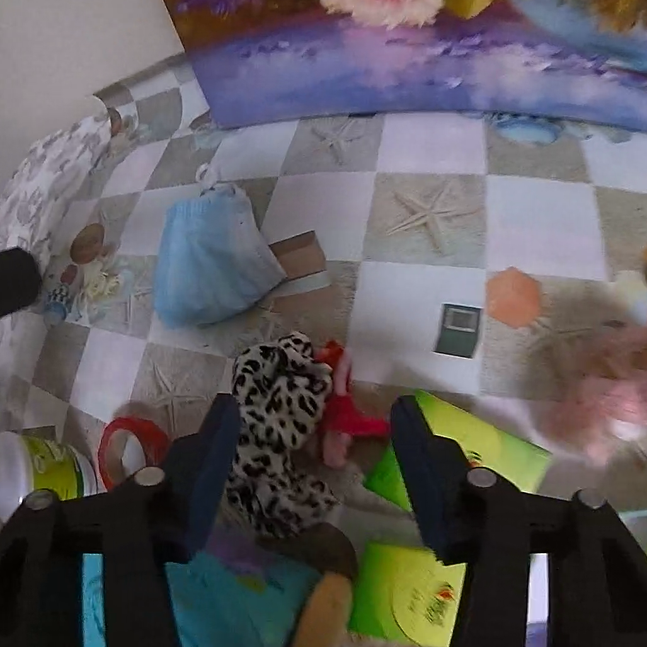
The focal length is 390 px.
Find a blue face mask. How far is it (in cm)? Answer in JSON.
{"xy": [218, 264], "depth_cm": 21.1}
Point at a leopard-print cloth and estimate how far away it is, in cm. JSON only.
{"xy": [281, 390], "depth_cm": 14.1}
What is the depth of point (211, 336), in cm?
22.3
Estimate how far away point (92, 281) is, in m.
0.28
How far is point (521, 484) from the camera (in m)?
0.12
